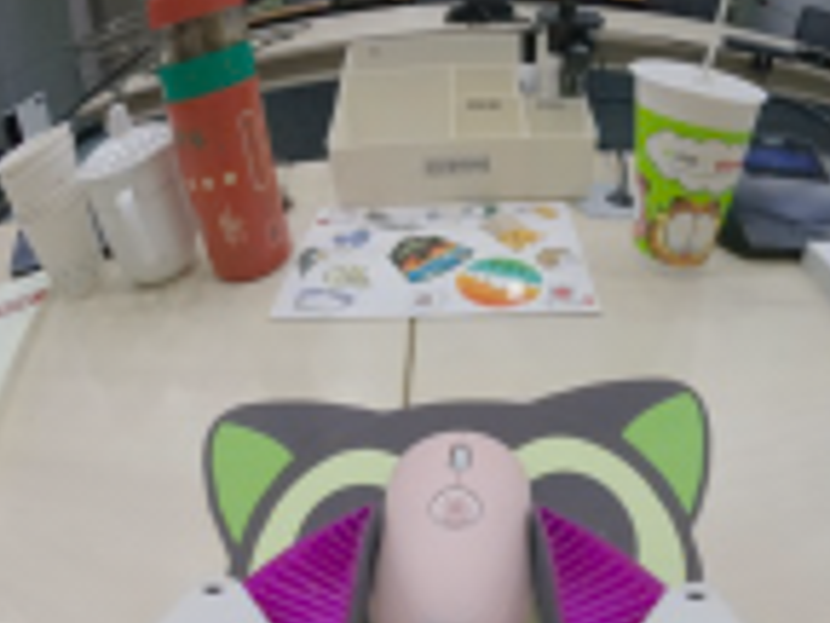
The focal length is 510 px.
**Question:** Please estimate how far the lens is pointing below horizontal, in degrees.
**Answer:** 39

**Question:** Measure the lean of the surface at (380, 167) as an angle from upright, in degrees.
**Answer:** 7

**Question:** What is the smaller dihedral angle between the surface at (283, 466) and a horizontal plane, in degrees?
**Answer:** 0

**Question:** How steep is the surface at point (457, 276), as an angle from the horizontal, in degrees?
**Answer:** 0

